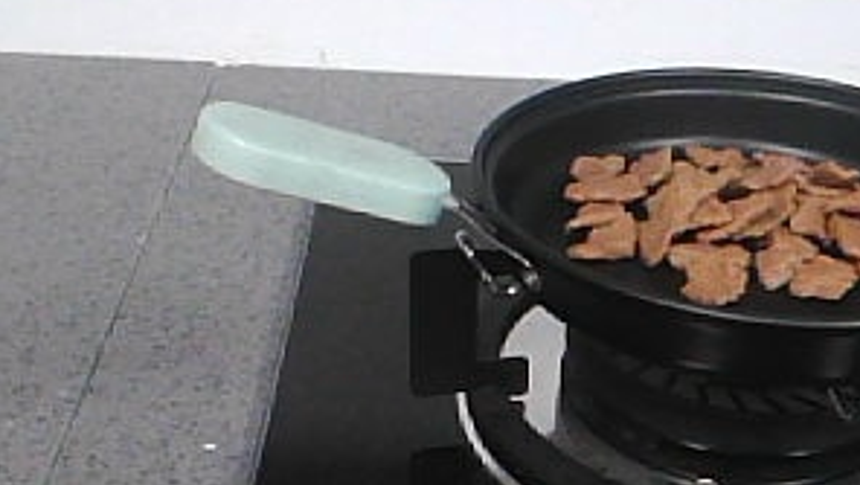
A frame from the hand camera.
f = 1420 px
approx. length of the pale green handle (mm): 63
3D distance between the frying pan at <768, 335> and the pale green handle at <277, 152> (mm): 127
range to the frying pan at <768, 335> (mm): 345
